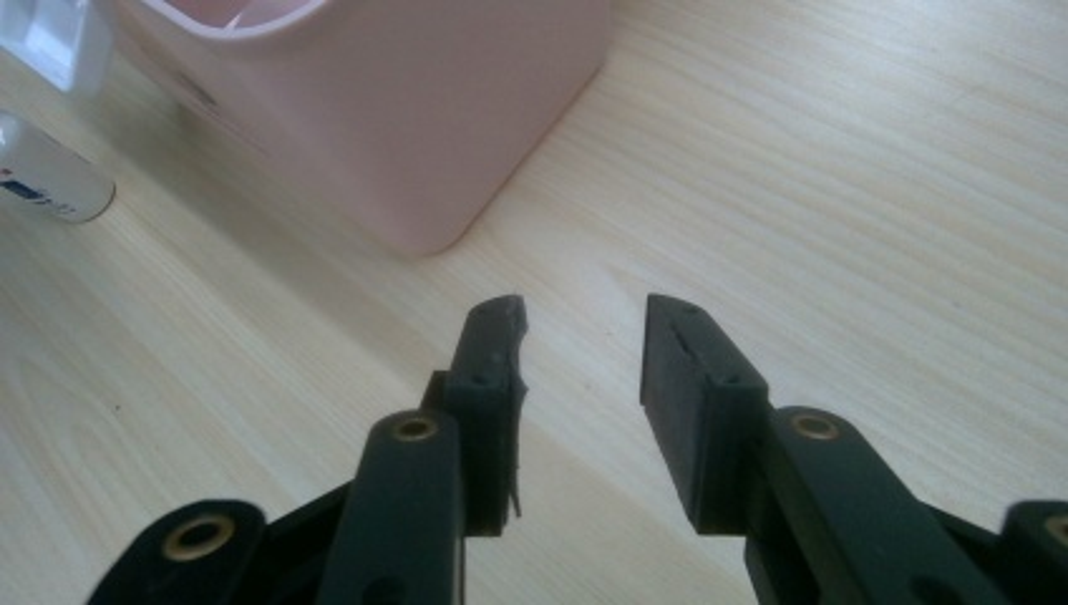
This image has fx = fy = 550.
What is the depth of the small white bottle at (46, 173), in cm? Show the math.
Actual size: about 3.3 cm
Edges: (31, 206), (61, 145)
Size in the image = sqrt((61 - 31)^2 + (206 - 145)^2) = 68 px
Distance = focal length * actual size / size in the image = 550 * 3.3 / 68 = 26.7 cm
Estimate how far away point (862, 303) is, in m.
0.206
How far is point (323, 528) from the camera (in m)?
0.065
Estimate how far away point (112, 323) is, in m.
0.256
